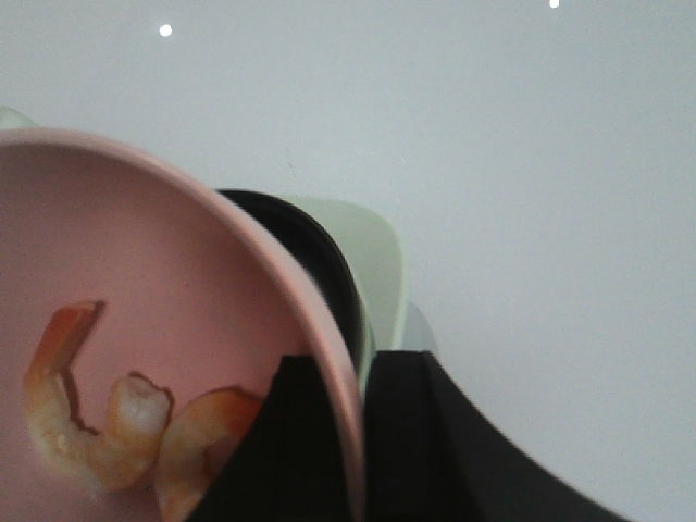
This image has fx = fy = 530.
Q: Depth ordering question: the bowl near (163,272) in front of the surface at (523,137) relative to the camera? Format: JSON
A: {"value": true}
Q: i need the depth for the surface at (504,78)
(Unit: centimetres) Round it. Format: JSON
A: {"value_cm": 39}
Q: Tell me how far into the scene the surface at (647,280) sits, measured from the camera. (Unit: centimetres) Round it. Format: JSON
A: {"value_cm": 30}
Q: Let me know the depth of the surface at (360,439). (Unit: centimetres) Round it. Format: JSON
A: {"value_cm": 9}
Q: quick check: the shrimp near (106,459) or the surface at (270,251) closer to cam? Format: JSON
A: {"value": "shrimp near (106,459)"}
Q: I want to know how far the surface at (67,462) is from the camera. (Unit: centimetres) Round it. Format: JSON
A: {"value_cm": 15}
